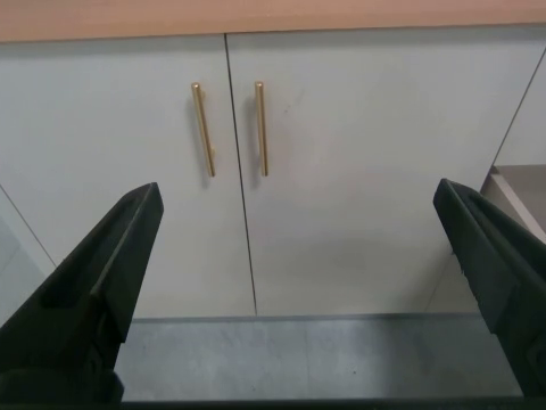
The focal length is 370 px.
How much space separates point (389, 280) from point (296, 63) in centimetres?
54.7

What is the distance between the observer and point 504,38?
453mm

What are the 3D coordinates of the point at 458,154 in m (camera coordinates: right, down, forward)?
(0.296, -0.080, 0.579)

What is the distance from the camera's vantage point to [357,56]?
46.6cm

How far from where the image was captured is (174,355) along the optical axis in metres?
0.958

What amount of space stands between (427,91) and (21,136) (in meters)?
0.584

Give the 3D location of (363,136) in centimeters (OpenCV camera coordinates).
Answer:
(13.6, -10.3, 55.0)

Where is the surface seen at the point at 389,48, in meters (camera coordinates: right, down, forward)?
(0.146, -0.196, 0.459)

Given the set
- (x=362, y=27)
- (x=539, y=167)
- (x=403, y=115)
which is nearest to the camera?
(x=362, y=27)

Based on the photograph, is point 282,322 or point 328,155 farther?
point 282,322

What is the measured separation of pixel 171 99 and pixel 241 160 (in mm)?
139

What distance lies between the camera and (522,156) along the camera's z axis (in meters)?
0.585

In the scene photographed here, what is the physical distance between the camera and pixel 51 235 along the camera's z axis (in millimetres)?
677

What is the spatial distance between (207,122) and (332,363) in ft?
2.324

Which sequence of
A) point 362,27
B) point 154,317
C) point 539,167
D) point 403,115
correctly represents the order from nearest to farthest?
point 362,27
point 403,115
point 539,167
point 154,317

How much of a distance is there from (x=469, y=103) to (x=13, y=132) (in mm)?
658

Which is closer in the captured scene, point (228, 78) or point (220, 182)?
point (228, 78)

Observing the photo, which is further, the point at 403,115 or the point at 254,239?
the point at 254,239

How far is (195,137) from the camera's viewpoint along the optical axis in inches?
21.37

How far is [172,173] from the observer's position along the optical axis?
58.9cm

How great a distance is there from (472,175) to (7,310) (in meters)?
0.862

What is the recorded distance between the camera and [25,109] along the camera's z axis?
50.2 centimetres

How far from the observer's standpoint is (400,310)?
0.909 metres
